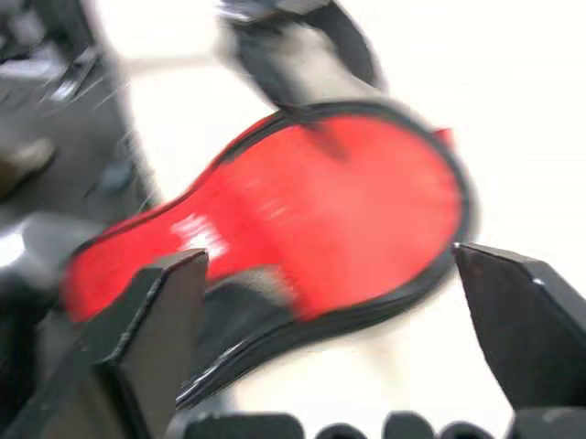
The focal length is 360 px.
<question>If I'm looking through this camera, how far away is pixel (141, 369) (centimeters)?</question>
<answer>approx. 6.2 centimeters</answer>
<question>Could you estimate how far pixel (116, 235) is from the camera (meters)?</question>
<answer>approx. 0.246 meters</answer>
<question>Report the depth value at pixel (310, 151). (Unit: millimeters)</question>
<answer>approx. 263 millimeters</answer>
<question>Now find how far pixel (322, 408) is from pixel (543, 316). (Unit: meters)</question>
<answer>approx. 0.147 meters</answer>
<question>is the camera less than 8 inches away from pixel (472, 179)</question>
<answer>no</answer>
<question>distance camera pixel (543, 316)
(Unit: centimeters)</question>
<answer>approx. 6.7 centimeters</answer>
